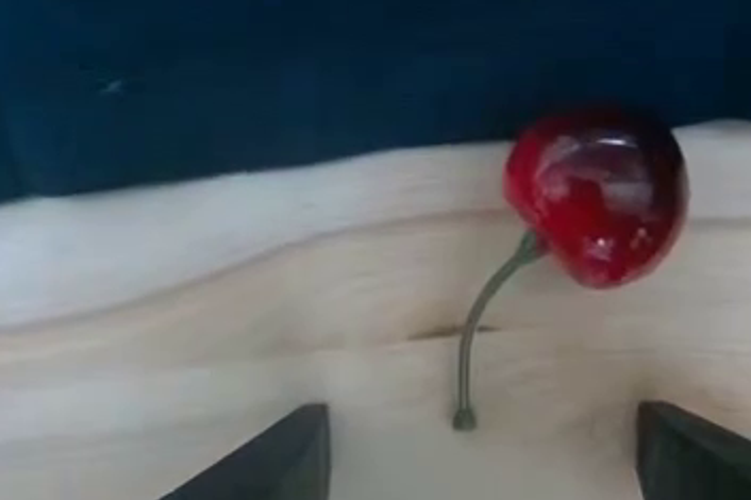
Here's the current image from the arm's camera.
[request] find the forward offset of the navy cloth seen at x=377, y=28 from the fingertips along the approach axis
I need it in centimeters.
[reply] 1.1 centimeters.
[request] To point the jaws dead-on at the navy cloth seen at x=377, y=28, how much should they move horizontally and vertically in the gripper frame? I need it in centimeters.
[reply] 1.6 centimeters to the left and 5.9 centimeters up.
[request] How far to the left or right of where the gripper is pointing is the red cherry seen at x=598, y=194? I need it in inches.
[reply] 0.5 inches to the right.
